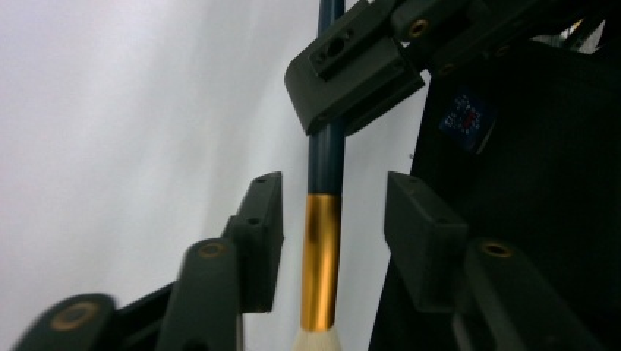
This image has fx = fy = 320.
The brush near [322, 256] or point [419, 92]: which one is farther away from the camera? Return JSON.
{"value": "point [419, 92]"}

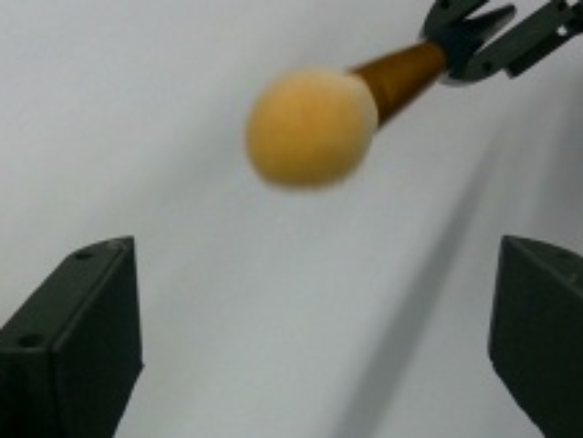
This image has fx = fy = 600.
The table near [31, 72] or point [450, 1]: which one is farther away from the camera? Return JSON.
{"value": "table near [31, 72]"}

